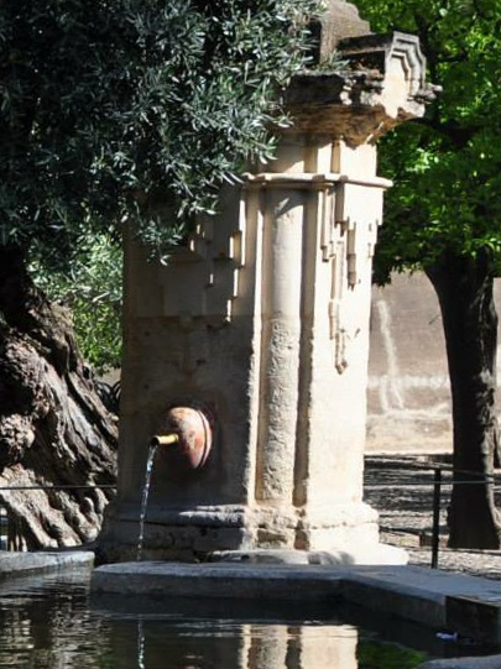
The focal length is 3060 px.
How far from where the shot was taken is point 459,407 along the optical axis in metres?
32.6

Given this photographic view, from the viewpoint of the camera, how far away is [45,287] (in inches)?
962

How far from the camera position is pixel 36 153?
15.8m

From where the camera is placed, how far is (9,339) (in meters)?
21.4

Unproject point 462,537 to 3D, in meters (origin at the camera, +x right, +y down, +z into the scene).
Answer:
(2.18, 2.09, 31.58)

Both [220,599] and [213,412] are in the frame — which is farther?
[213,412]

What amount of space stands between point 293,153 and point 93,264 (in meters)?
9.78

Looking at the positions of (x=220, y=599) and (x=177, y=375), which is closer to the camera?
(x=220, y=599)

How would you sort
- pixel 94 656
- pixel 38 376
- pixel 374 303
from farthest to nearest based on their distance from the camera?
1. pixel 374 303
2. pixel 38 376
3. pixel 94 656

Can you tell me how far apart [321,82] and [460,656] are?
19.4 feet

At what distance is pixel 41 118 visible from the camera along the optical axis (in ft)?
52.3

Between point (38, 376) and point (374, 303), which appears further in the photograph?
point (374, 303)

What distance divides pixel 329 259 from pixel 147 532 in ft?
6.10

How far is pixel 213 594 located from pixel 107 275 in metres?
16.3

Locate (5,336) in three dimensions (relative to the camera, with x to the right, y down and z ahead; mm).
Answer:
(-1705, 17, 21267)

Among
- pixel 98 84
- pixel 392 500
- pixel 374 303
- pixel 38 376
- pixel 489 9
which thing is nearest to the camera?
pixel 98 84

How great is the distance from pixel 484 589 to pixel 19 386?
31.3 feet

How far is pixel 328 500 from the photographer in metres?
17.3

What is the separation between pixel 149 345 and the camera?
17.7m

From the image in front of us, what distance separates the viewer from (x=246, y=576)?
13.5 m

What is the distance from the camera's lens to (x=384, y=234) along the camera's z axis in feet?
99.1

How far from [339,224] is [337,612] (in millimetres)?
4331

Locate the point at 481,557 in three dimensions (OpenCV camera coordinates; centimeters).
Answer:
(196, 188, 2586)
